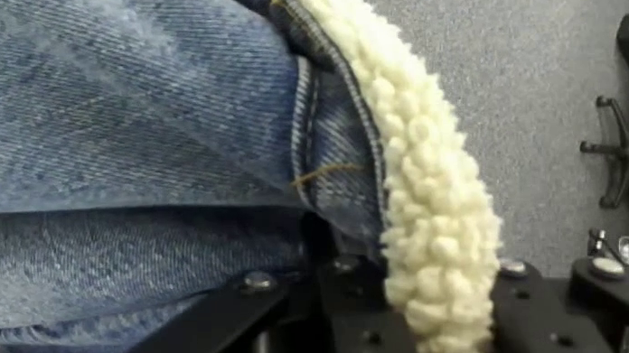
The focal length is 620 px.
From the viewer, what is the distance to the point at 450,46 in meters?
2.669

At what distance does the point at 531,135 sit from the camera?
10.204 ft

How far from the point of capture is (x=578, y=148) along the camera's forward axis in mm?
3456

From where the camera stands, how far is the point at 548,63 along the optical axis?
10.688ft

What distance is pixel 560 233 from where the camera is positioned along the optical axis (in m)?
3.274

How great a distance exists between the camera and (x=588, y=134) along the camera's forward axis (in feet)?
11.597

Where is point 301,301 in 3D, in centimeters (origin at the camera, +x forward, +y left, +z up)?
(12.3, 0.3, -2.5)

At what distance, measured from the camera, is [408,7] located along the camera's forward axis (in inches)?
98.09

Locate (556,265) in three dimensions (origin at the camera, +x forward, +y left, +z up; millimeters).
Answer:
(3230, -1182, -440)

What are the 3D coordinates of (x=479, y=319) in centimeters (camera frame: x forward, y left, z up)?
(11.4, -2.9, -2.5)

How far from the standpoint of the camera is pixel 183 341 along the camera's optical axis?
10.4cm

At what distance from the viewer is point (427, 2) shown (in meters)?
2.570
